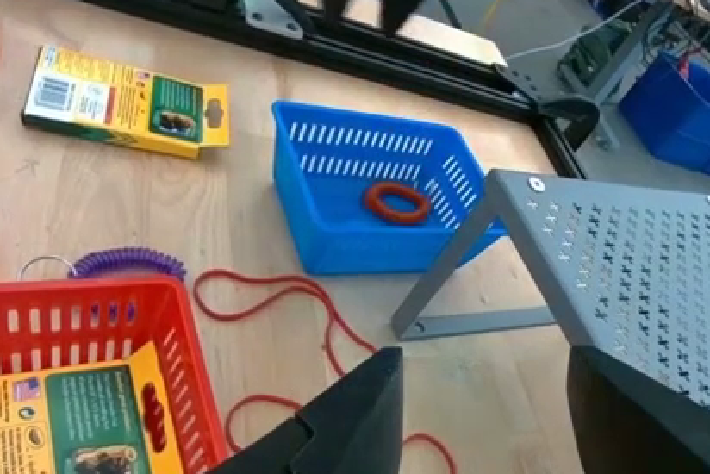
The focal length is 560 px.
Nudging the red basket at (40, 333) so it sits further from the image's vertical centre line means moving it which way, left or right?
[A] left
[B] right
A
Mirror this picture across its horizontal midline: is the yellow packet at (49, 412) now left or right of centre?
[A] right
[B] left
B
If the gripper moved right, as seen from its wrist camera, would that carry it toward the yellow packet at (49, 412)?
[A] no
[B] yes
A
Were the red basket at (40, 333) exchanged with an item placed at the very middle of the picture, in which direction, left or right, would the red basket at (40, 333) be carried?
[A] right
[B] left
A
